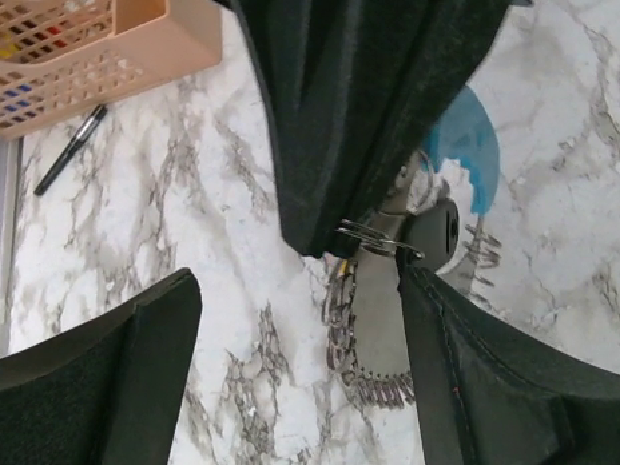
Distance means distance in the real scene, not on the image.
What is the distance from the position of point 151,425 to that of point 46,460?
4.2cm

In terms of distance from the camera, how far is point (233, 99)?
52.5 centimetres

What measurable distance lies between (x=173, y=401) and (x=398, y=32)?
100 millimetres

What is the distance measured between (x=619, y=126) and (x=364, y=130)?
0.334 m

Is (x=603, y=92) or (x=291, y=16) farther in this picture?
(x=603, y=92)

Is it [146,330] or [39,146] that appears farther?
[39,146]

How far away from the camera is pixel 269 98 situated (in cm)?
14.6

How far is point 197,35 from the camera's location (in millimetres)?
504

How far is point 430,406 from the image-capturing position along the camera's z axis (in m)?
0.114

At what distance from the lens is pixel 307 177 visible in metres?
0.131

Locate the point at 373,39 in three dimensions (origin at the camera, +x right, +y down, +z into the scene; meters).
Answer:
(0.014, -0.043, 0.115)

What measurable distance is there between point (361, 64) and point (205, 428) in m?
0.419

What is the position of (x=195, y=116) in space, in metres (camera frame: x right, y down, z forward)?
(-0.118, -0.120, 0.541)

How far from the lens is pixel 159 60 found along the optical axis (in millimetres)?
527

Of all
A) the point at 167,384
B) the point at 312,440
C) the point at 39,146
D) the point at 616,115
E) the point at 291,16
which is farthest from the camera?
the point at 39,146

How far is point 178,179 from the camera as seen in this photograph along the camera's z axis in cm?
53.3

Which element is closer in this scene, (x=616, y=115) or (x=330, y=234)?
(x=330, y=234)

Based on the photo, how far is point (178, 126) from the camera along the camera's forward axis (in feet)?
1.798

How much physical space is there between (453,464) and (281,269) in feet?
1.225

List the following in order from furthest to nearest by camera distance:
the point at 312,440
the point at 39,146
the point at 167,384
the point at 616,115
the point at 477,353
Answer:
the point at 39,146 > the point at 312,440 > the point at 616,115 > the point at 167,384 > the point at 477,353

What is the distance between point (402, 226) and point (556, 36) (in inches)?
13.86

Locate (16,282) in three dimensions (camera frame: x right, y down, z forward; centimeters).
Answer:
(-33.2, 5.6, 60.1)

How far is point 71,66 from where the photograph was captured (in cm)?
52.6
